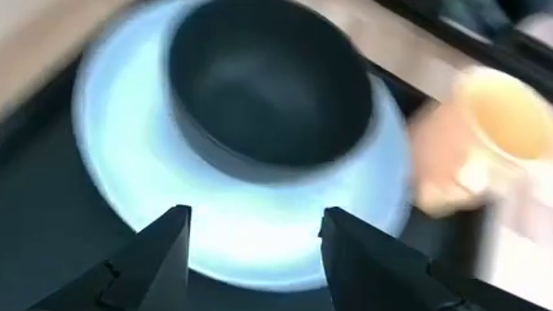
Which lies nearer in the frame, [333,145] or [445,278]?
[445,278]

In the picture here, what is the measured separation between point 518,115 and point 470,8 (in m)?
0.089

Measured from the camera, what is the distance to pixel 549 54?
21.10 inches

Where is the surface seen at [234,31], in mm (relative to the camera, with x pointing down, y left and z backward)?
(-93, 32, -314)

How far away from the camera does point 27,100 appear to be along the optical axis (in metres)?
0.284

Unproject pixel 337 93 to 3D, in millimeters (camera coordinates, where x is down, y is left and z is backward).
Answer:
(-45, -44, -315)

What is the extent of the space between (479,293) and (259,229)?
0.770 ft

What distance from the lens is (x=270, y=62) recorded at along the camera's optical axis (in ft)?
1.074

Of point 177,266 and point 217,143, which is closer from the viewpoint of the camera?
point 177,266

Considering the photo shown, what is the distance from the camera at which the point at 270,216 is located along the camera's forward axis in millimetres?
308

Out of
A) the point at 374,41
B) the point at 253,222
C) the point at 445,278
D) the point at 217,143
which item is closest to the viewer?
the point at 445,278

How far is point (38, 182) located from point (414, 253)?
0.259 metres

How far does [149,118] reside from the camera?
1.023 feet

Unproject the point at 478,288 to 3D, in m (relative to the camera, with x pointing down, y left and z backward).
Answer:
(0.021, -0.032, -0.071)

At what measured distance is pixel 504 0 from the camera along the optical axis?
31.7 centimetres

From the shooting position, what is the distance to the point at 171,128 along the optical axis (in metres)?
0.318

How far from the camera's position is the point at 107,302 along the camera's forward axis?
0.189ft

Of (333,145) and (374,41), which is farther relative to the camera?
(374,41)

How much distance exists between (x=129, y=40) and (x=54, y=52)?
0.061 m

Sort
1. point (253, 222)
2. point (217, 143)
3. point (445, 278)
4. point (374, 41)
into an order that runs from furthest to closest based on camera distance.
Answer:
point (374, 41), point (253, 222), point (217, 143), point (445, 278)

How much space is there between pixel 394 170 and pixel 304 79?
0.336 ft

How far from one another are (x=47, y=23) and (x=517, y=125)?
379 millimetres

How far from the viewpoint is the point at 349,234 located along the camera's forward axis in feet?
0.300
